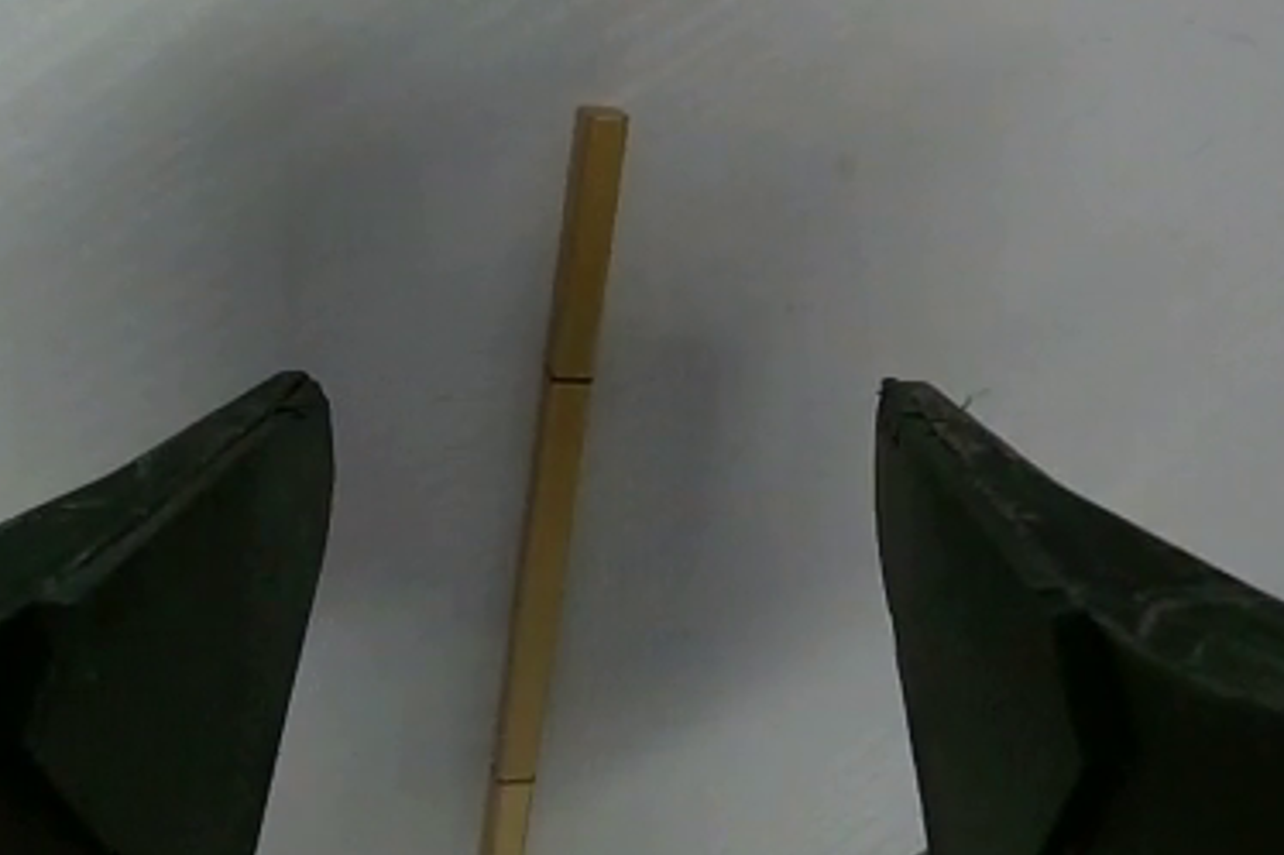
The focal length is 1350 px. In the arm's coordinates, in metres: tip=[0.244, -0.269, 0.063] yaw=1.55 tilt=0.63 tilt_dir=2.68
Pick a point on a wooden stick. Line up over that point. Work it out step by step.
Wooden stick: pixel (599, 132)
Spot straight below the gripper: (509, 266)
Offset right in the image ≈ 0.014 m
Offset up in the image ≈ 0.019 m
Image right, in the arm's axes = (cos(yaw), sin(yaw)) = (cos(1.55), sin(1.55)) = (0.021, 1.000)
Image up, in the arm's axes = (-sin(yaw), cos(yaw)) = (-1.000, 0.021)
Move = offset right * image right + offset up * image up = 0.014 * (0.021, 1.000) + 0.019 * (-1.000, 0.021) = (-0.019, 0.014) m
New position = tip + move = (0.244, -0.269) + (-0.019, 0.014) = (0.225, -0.255) m
Distance to move = sqrt((-0.019)^2 + 0.014^2) = 0.024 m
Lined up to begin with (within 0.02 m)? 0.024 >= 0.02, so no
